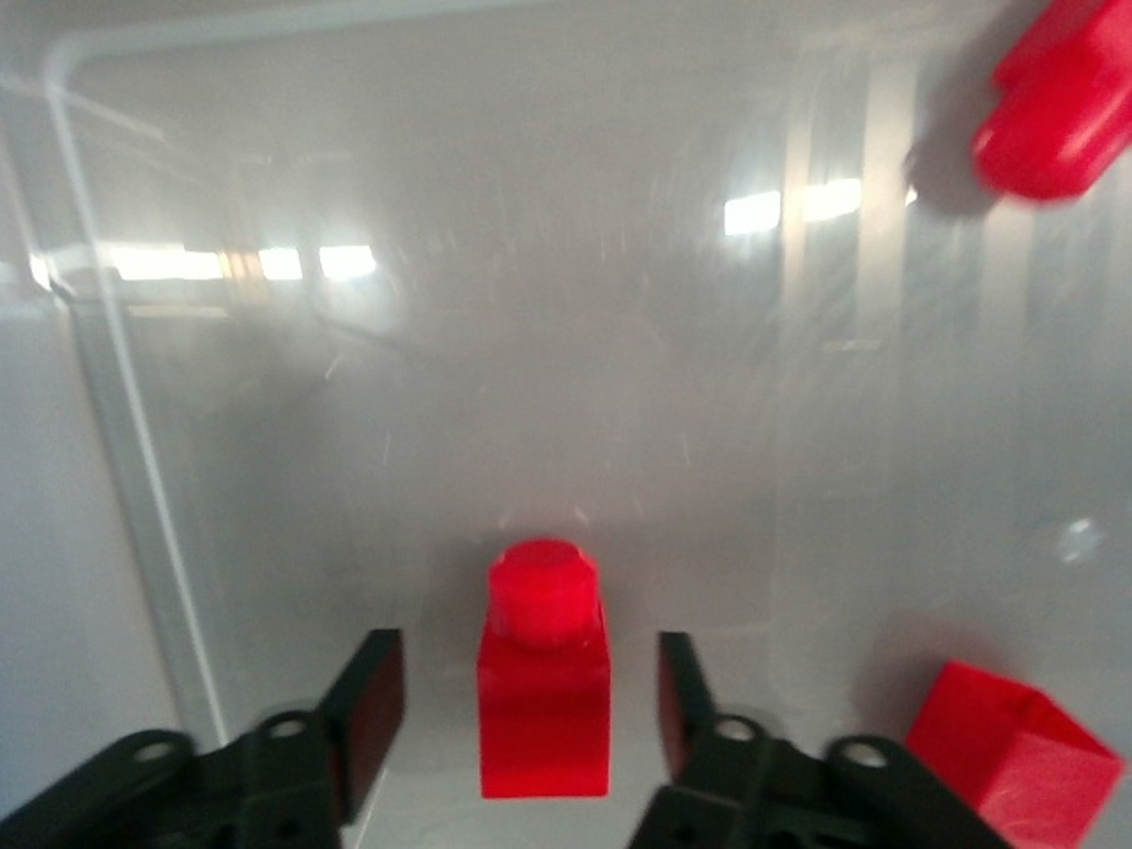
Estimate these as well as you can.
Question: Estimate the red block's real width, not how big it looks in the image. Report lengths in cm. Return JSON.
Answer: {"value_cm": 3.0}

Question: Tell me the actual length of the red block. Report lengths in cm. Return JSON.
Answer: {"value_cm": 6.0}

